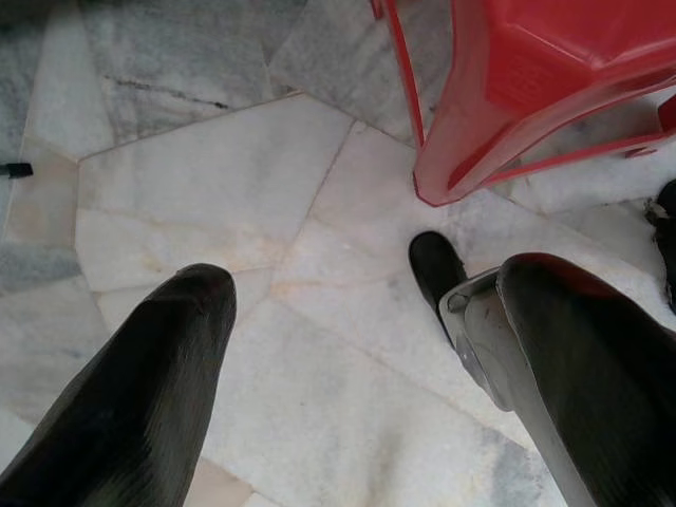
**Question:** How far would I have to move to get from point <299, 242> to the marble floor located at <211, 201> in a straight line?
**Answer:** 15.9 cm.

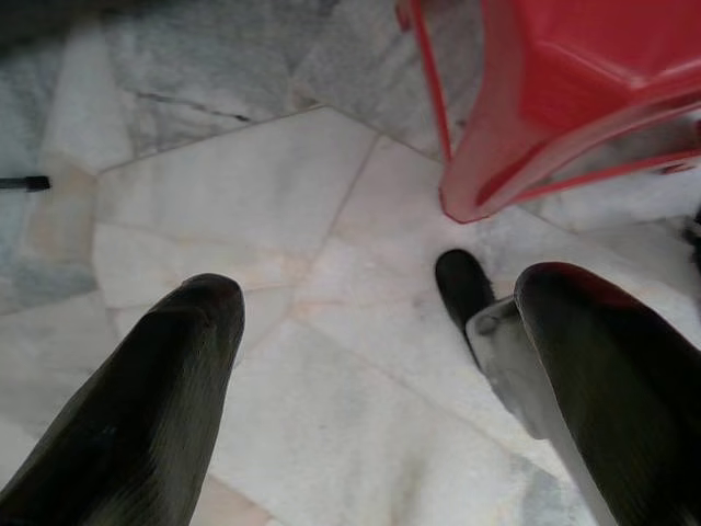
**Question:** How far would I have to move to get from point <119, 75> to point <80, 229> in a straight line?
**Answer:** 26.5 cm.

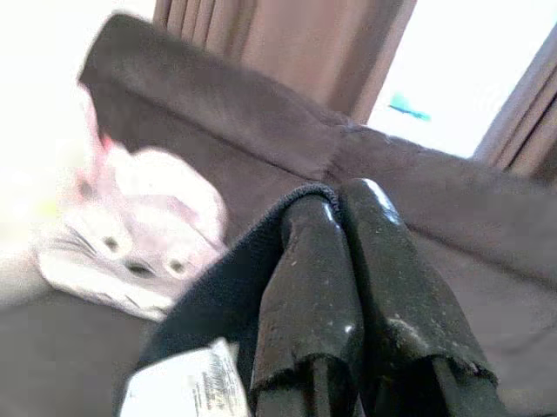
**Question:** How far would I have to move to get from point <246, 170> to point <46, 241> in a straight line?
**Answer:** 47.8 cm.

